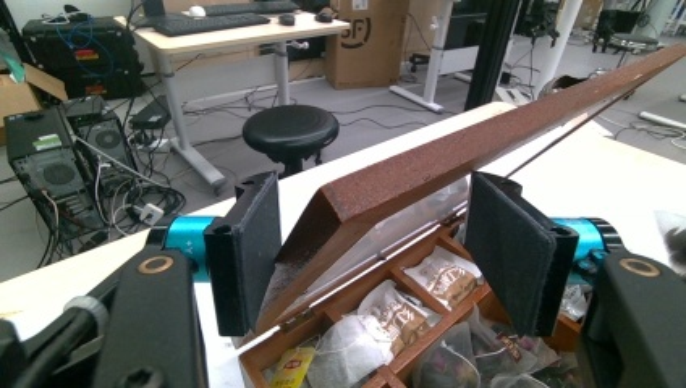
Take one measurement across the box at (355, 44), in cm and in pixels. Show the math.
Real size: about 56.7 cm
Edges: (327, 44), (402, 44)
Size in pixels = 402 - 327 = 75 px
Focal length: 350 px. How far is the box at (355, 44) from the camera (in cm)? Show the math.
Distance = focal length * real size / size in pixels = 350 * 56.7 / 75 = 264.6 cm
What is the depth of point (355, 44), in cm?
254.6
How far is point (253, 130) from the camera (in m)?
1.10
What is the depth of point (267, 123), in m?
1.14
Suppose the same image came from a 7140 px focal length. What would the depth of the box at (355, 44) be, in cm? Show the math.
Distance = focal length * real size / size in pixels = 7140 * 56.7 / 75 = 5397.8 cm
